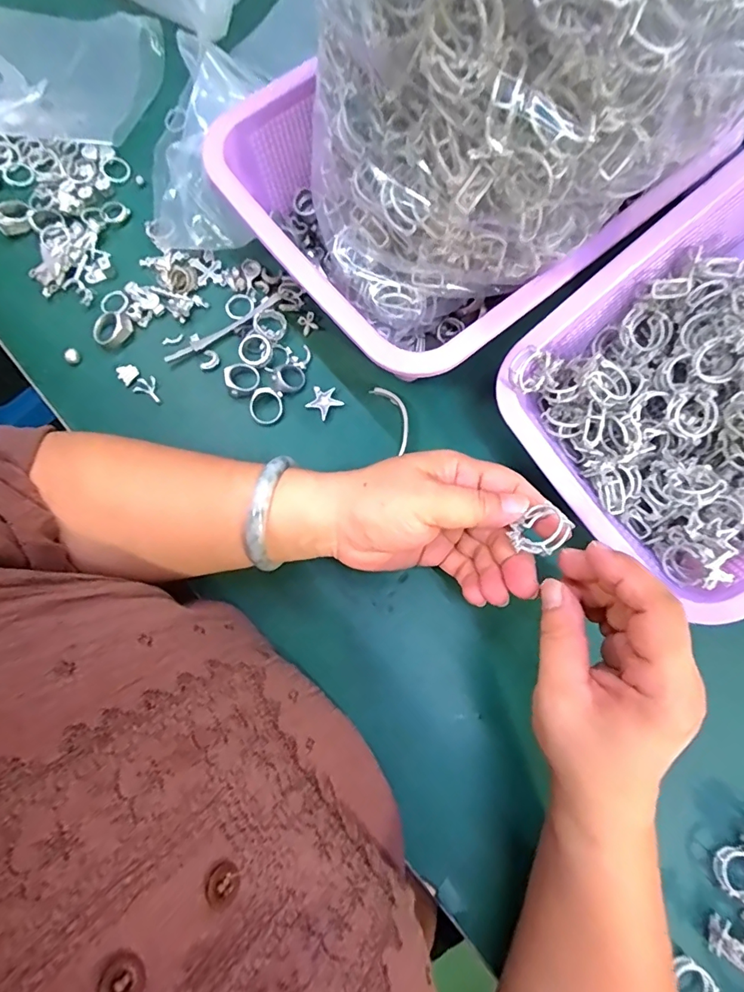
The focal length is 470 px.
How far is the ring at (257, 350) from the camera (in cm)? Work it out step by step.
Endpoints: (255, 332), (255, 368)
True span ≈ 2.6 cm
Span in pixels = 368 − 332 = 36 px
Depth = focal length × true span ÷ span in pixels = 470 × 2.6 ÷ 36 = 33.9 cm
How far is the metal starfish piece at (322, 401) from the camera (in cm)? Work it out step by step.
Endpoints: (308, 409), (333, 387)
True span ≈ 2.4 cm
Span in pixels = √((333 − 308)² + (409 − 387)²) = 33 px
Depth = focal length × true span ÷ span in pixels = 470 × 2.4 ÷ 33 = 34.2 cm
